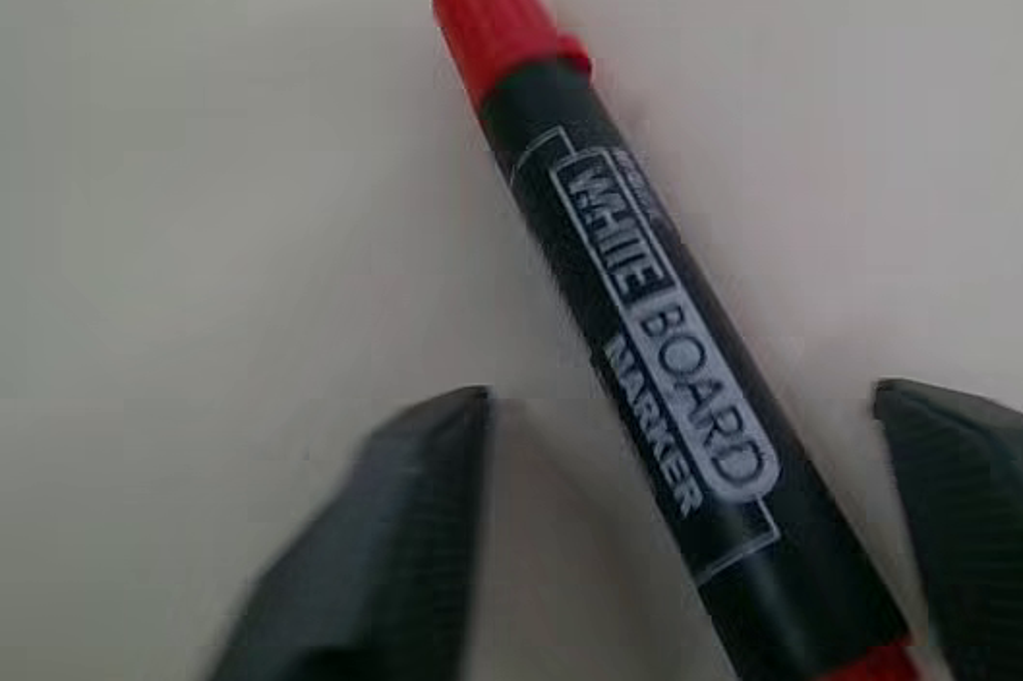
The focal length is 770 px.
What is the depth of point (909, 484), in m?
0.09
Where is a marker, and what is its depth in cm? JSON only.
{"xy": [809, 623], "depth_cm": 7.9}
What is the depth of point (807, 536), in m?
0.08
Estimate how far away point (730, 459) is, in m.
0.09
